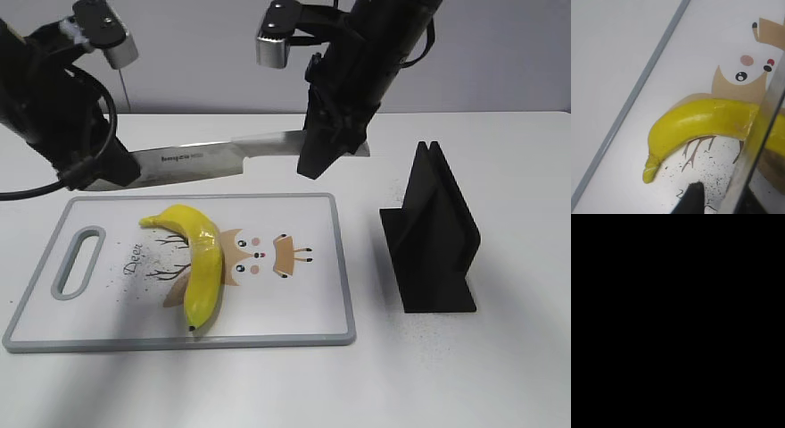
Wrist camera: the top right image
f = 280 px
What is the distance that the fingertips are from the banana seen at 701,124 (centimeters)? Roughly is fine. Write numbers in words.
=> Thirteen centimetres
